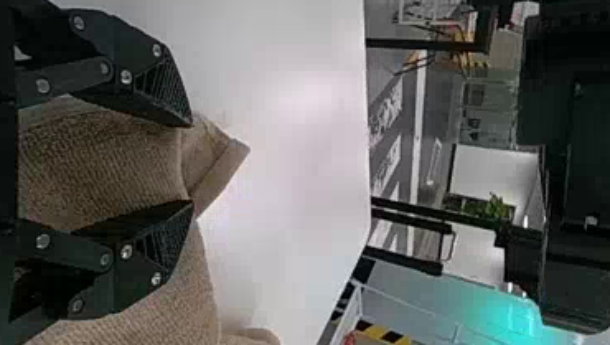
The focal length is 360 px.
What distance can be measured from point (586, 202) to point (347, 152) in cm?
39.8

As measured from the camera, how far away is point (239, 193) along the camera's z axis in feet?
1.022

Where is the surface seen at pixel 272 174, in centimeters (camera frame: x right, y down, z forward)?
(-3.1, 0.1, 35.3)

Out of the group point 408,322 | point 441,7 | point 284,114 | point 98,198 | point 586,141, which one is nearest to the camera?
point 586,141

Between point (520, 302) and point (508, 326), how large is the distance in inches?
7.86

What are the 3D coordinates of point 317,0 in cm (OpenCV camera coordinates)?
(1.3, -18.1, 37.2)

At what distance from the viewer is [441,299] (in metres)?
2.285

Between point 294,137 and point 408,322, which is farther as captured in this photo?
point 408,322

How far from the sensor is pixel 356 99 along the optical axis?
0.521m

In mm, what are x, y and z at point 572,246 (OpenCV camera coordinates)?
(100, 28, 130)

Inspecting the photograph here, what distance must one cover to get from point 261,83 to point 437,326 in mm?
2172

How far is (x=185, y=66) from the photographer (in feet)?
0.774

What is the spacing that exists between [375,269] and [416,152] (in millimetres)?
2896

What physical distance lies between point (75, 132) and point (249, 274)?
0.730 feet

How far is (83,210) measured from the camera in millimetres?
175

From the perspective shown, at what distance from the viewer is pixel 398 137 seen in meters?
4.099

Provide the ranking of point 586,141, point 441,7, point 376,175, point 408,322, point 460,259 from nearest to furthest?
point 586,141, point 408,322, point 441,7, point 376,175, point 460,259

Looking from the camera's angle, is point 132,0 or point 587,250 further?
point 132,0

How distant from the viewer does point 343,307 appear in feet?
7.708

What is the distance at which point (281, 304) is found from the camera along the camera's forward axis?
414mm

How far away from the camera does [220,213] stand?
294 mm

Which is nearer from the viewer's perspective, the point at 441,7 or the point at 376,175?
the point at 441,7

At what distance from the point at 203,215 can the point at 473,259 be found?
26.741 ft
